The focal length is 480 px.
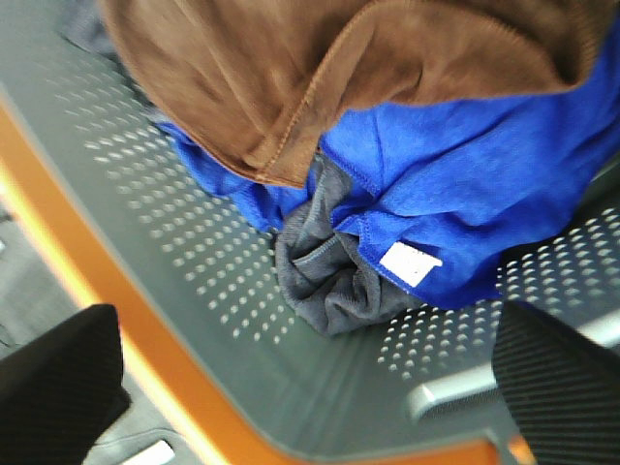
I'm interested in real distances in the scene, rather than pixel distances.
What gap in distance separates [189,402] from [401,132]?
0.588ft

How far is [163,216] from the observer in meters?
0.28

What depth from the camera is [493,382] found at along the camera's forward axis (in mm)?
215

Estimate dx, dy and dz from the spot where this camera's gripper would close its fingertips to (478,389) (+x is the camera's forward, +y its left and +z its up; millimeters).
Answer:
(96, -76, -48)

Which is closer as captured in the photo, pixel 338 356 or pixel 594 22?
pixel 594 22

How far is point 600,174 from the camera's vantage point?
30.1 centimetres

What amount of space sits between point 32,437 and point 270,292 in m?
0.23

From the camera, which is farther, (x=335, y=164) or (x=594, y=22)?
(x=335, y=164)

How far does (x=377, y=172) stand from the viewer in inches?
11.42

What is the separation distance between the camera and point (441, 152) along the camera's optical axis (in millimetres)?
272

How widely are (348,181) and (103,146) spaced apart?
14.9 centimetres

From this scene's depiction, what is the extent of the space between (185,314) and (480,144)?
0.593ft

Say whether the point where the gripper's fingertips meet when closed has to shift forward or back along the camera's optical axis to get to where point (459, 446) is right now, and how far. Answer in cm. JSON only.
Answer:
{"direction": "forward", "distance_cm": 7.2}

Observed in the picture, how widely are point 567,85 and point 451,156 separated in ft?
0.21

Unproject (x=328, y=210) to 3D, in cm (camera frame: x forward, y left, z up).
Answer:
(32.1, -1.4, 0.0)

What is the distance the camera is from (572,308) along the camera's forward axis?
0.23 meters

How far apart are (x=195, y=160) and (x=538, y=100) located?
20.7cm

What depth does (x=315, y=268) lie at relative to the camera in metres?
0.33

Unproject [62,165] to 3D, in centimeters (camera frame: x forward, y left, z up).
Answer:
(24.4, 12.4, 2.3)

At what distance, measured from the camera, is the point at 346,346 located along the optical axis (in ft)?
1.01

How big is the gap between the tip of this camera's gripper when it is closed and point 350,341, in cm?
20.1

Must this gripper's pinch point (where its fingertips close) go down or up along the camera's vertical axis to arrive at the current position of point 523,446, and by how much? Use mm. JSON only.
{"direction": "down", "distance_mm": 52}

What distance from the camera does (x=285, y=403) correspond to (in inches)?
9.94

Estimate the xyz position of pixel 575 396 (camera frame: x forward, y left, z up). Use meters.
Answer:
(0.090, -0.050, -0.035)
